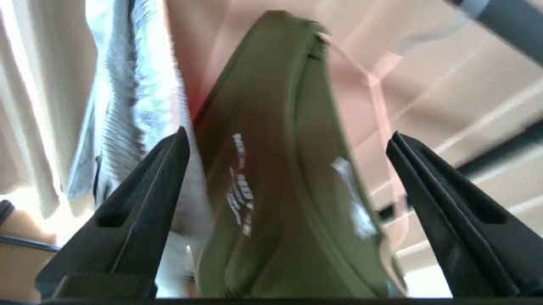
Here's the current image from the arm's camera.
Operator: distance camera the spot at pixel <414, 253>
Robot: Around 98.4 cm.
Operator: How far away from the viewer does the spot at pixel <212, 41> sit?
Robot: That's 41.6 cm.
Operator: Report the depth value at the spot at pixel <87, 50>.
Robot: The spot at pixel <87, 50> sits about 38.2 cm away.
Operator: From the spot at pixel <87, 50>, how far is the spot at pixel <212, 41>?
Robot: That's roughly 17.2 cm.
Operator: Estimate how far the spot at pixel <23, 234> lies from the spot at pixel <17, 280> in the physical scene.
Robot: It comes to 12.9 cm.
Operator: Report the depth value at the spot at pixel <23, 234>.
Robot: 84.1 cm.
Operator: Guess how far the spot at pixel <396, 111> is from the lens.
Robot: I'd say 47.7 cm.
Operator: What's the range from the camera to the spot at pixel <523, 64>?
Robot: The depth is 38.8 cm.
